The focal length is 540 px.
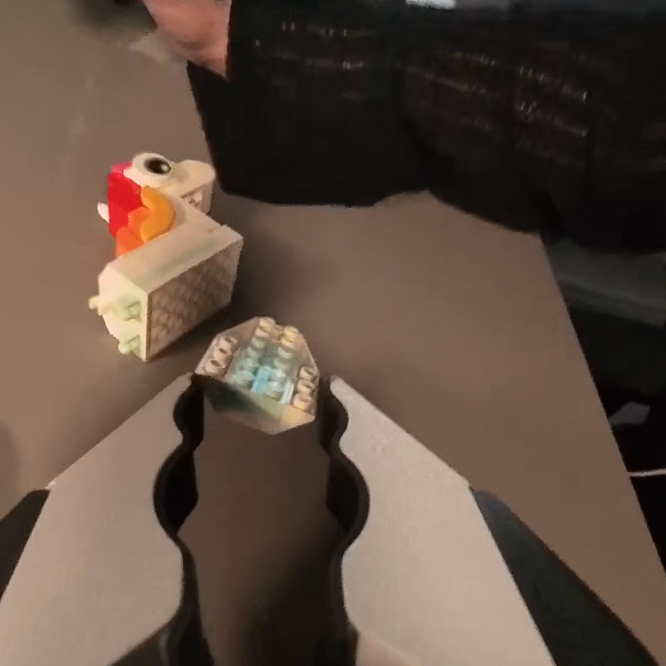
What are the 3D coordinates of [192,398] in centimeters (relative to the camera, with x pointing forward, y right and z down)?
(11.8, -3.2, 1.5)

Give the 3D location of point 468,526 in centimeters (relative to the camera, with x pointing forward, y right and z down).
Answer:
(8.6, 2.1, 3.2)

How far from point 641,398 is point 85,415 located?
0.476 metres

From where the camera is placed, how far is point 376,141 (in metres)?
0.287

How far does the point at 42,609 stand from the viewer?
0.205 ft

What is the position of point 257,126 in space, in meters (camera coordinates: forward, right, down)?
(0.276, -0.038, -0.092)

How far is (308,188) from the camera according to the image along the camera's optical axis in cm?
28.4

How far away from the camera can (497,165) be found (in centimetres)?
29.7

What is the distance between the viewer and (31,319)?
0.188 metres

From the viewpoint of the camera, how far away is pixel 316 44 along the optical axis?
27.3 cm

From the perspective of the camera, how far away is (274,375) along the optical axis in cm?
14.1

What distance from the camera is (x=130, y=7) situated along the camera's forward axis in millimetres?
364

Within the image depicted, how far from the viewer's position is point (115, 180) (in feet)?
0.724
